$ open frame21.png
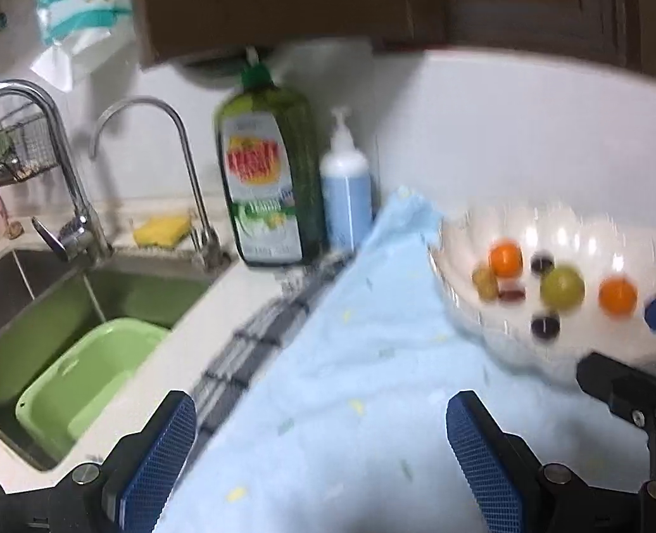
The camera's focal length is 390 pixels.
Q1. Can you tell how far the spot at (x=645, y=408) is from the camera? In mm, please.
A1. 89

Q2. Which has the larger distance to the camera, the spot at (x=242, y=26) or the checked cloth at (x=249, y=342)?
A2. checked cloth at (x=249, y=342)

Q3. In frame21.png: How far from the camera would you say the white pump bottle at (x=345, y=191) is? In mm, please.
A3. 450

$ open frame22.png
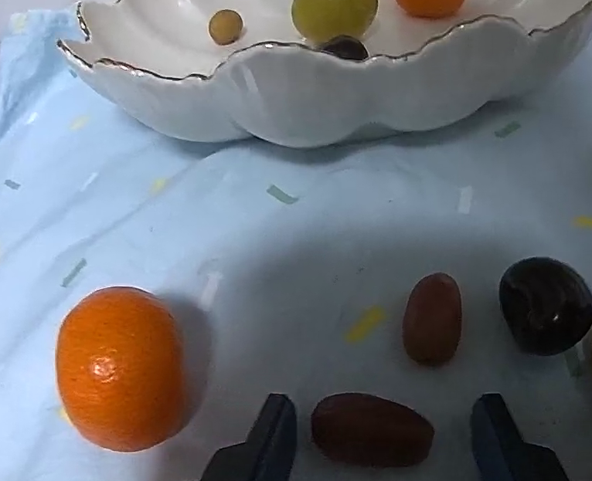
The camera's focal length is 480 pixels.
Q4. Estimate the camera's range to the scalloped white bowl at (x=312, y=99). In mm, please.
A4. 145

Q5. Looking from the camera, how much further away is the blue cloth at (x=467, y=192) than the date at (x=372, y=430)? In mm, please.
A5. 62

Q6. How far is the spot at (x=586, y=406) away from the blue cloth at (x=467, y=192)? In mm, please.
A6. 92

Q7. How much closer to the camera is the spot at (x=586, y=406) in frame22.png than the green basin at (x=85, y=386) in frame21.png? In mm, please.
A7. 460

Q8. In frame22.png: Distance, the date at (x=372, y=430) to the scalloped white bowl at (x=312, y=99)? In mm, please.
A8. 99

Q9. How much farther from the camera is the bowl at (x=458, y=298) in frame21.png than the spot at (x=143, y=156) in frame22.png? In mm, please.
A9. 65

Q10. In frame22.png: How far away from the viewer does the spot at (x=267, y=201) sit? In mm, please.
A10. 187

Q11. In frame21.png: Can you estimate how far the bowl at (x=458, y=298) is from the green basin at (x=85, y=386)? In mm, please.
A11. 627

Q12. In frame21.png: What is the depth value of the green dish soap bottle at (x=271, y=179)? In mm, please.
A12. 426

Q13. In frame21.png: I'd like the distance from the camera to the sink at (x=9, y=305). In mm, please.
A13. 762

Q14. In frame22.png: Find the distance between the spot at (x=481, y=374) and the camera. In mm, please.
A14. 123

